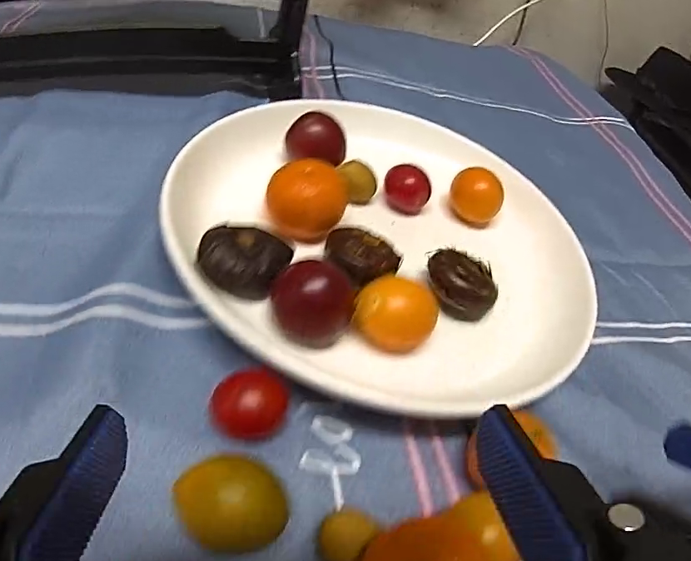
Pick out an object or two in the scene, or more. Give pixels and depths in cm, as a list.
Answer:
- framed screen [84,47]: 33.3 cm
- plate [556,315]: 28.5 cm

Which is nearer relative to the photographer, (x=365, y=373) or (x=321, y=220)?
(x=365, y=373)

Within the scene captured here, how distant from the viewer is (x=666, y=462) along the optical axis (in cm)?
24.4

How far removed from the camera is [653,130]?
107.9 centimetres

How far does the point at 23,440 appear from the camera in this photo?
17.4cm

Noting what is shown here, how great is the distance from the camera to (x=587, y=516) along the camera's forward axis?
75 millimetres

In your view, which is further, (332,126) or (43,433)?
(332,126)

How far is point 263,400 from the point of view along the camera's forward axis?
0.198 m

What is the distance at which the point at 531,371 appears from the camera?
0.808 ft

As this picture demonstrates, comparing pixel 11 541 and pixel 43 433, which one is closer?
pixel 11 541

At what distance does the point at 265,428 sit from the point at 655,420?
0.773 feet

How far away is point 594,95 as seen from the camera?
61.0 centimetres

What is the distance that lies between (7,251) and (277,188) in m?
0.157

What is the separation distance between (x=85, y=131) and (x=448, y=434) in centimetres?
31.5

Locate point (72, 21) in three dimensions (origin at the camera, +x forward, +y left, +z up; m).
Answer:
(0.454, 0.295, 0.289)

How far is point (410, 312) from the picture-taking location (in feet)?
0.760

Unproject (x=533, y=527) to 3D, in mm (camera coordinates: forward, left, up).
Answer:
(84, -36, -46)

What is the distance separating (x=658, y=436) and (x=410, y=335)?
0.175 m
